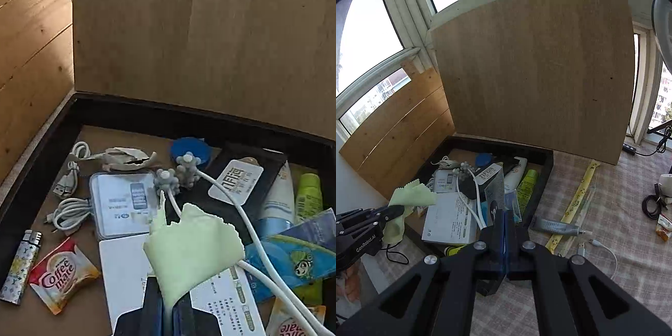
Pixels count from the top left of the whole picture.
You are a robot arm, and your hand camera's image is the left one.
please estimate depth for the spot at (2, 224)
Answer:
Looks like 26.5 centimeters.
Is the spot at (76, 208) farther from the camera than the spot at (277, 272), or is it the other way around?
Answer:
It's the spot at (76, 208).
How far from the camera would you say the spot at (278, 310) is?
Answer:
Roughly 25.0 centimeters from the viewpoint.
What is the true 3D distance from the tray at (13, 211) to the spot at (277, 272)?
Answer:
25.9 centimeters
